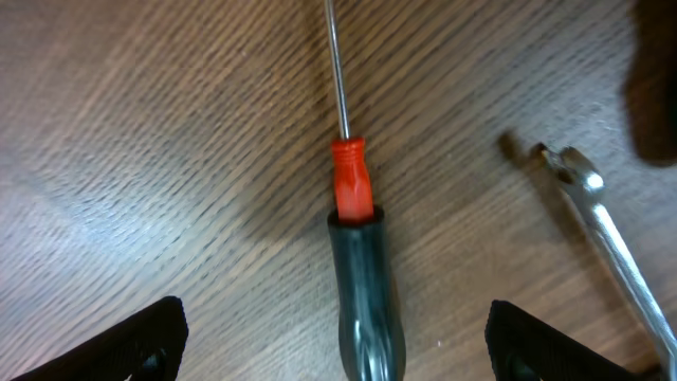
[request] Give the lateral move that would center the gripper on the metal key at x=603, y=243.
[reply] To line the gripper up with the metal key at x=603, y=243, it needs to move 8.8 centimetres to the right.
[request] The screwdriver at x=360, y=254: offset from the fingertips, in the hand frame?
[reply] Reaching the screwdriver at x=360, y=254 means the fingers travel 0.8 centimetres to the right, 1.0 centimetres up and 1.5 centimetres forward.
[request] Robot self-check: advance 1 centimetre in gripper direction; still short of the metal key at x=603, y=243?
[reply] Yes.
